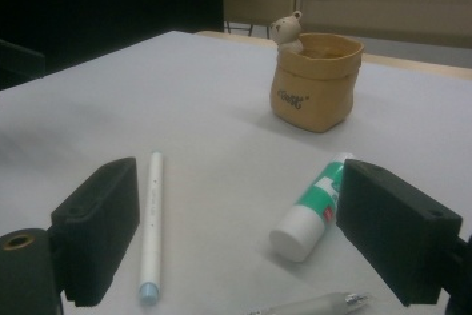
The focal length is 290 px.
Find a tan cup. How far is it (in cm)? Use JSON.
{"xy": [315, 78], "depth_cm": 26.2}
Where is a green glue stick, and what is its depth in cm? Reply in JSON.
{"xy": [295, 235], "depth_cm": 17.2}
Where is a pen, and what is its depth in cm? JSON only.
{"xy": [150, 276], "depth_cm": 17.3}
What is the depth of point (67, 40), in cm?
103.2
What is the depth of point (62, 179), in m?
0.27
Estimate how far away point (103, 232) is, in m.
0.07
